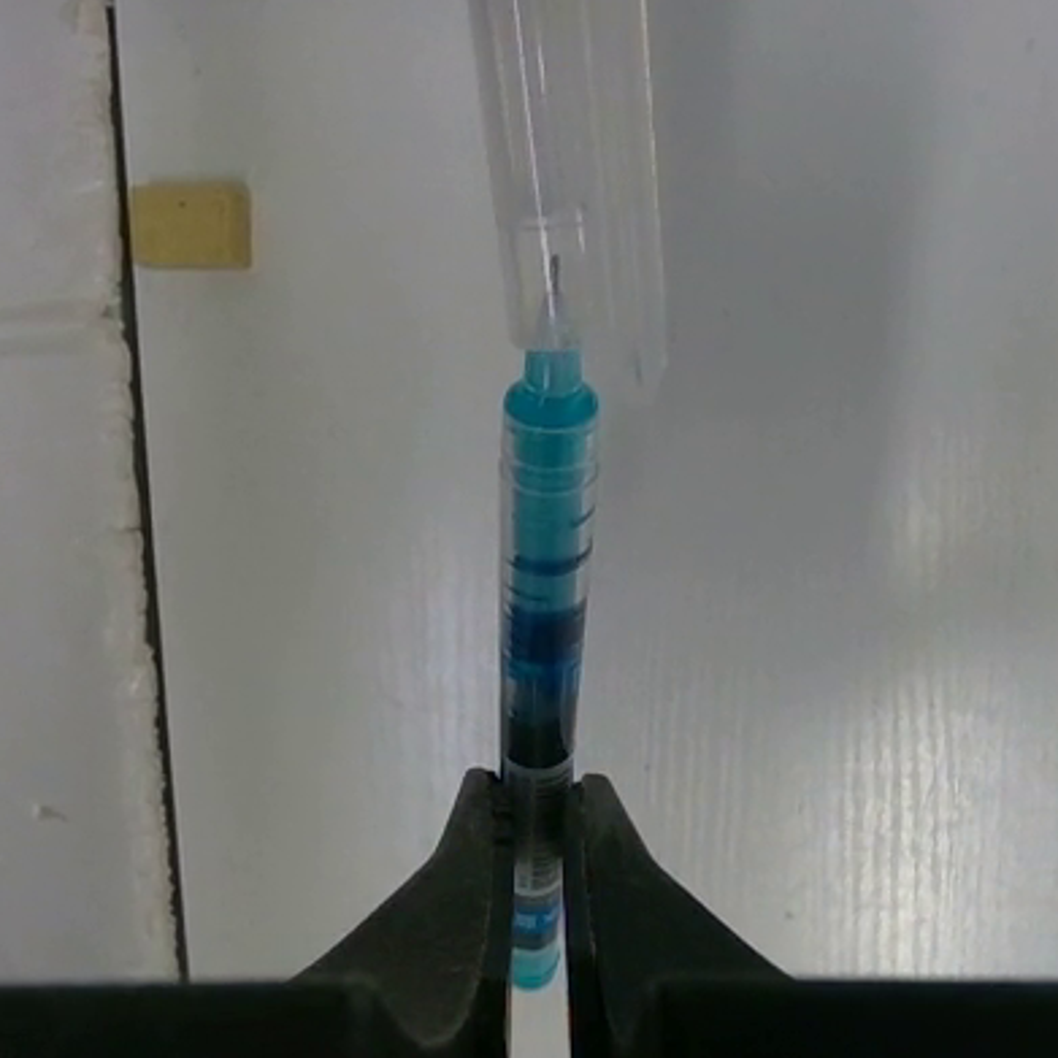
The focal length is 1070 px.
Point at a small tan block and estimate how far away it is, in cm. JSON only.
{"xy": [190, 225], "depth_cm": 30.4}
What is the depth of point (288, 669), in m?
0.328
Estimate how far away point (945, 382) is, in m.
0.265
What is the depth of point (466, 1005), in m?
0.072
